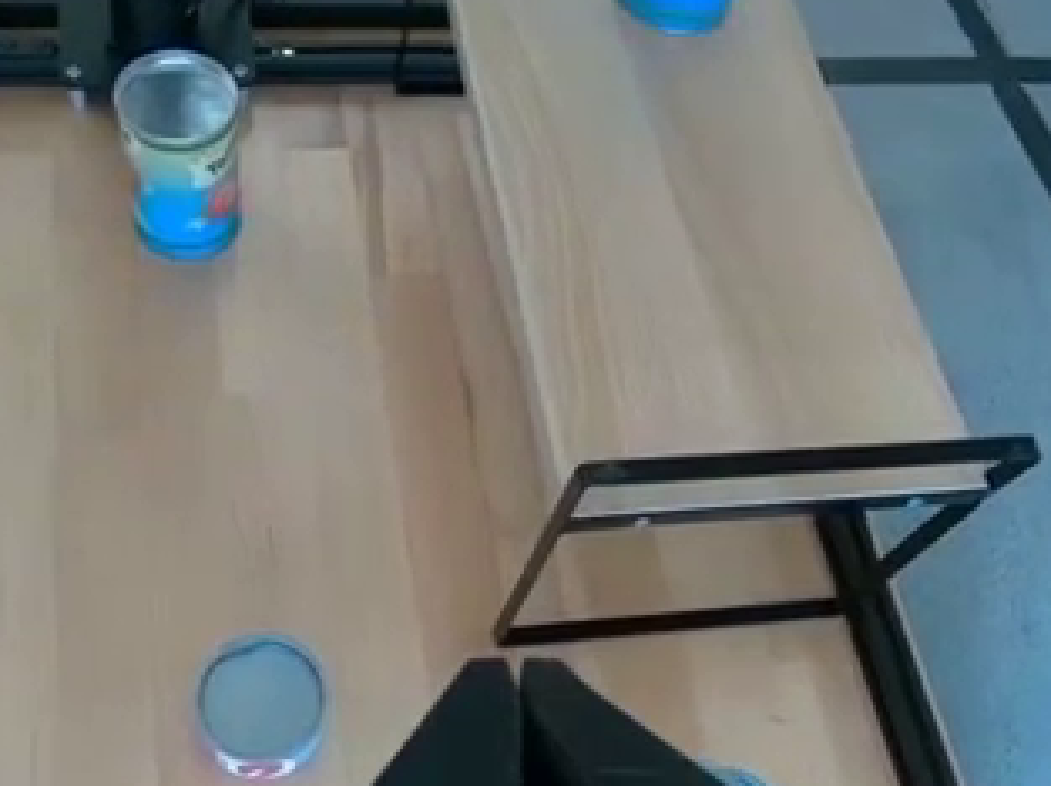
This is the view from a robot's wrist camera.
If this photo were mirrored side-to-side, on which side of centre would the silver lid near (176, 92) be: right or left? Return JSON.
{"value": "right"}
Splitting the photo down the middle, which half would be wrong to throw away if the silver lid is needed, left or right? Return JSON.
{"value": "left"}
